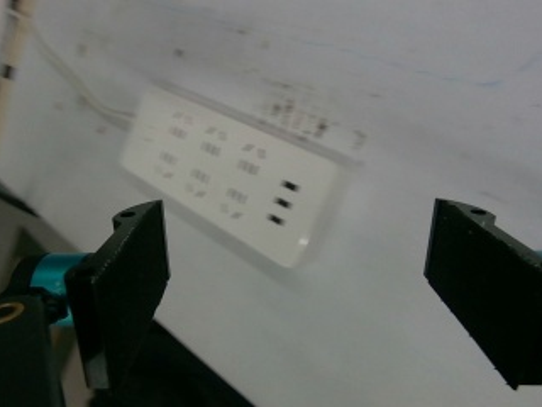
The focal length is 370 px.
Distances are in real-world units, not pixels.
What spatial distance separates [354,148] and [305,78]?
6.9 centimetres

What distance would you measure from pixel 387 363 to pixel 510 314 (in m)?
0.206

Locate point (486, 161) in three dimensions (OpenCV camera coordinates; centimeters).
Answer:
(13.5, -2.6, 23.4)

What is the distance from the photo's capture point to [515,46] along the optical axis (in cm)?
22.8

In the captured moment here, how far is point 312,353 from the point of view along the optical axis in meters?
0.281

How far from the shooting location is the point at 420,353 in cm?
24.8

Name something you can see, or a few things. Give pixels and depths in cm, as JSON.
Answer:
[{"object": "strip", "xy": [231, 182], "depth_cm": 30.3}]

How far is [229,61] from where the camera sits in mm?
318

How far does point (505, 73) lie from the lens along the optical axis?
0.230 meters

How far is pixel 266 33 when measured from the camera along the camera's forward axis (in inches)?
12.03

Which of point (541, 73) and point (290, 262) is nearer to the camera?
point (541, 73)

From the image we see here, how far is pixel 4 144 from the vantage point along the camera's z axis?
1.454 feet

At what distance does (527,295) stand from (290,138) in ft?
0.771

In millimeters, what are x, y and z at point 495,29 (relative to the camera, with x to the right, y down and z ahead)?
(140, -108, 232)

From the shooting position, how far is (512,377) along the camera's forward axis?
7.4cm

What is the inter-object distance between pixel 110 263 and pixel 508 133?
0.799ft

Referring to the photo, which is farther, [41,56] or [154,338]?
[41,56]

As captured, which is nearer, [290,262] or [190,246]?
[290,262]
